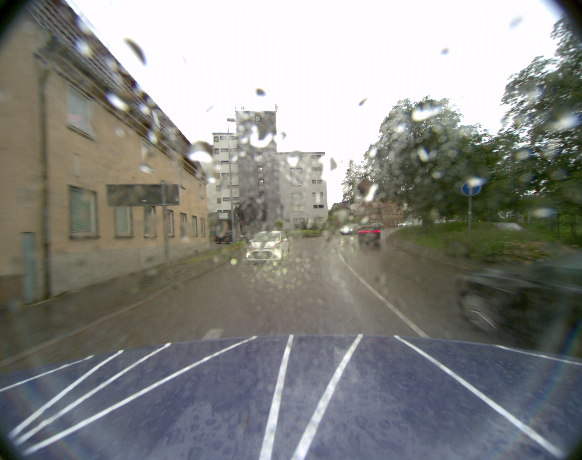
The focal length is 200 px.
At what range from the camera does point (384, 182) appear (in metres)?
19.8

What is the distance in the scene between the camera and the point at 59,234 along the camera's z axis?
5542mm

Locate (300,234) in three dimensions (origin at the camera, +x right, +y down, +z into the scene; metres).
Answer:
(1.23, 0.27, 28.28)

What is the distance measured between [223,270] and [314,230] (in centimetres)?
2228

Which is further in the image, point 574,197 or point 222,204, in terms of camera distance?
point 222,204

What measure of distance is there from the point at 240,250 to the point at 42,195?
9.75 metres

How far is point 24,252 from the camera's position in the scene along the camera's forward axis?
15.6 feet

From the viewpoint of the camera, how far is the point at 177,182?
12442mm

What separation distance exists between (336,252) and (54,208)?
41.5 feet

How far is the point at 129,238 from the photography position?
822cm

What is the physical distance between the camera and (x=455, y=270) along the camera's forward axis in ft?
24.1

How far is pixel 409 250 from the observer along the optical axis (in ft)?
41.1

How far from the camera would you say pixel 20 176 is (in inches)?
193

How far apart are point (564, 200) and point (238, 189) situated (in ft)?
147

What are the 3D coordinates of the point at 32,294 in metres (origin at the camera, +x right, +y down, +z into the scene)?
(-6.16, 1.47, 4.86)

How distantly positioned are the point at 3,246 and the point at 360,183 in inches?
887

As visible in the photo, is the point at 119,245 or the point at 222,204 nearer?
the point at 119,245

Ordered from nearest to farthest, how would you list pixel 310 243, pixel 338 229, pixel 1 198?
pixel 1 198, pixel 310 243, pixel 338 229

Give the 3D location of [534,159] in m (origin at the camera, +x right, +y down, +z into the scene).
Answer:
(13.21, -3.96, 11.15)

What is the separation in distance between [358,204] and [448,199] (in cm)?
5272

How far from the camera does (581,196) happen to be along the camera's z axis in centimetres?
735

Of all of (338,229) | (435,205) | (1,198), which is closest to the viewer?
(1,198)

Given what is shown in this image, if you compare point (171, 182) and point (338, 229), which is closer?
point (171, 182)
